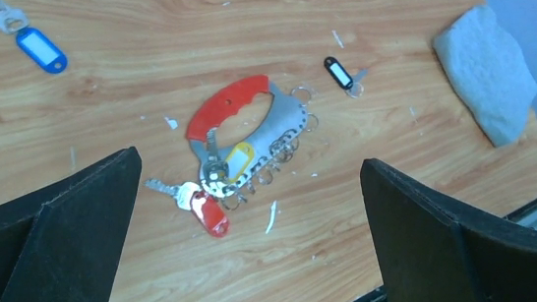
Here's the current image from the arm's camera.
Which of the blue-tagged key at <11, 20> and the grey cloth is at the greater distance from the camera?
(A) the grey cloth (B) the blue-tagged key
(A) the grey cloth

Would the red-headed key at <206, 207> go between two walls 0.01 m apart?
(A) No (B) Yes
(A) No

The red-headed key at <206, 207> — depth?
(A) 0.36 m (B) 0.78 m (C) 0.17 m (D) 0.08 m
(A) 0.36 m

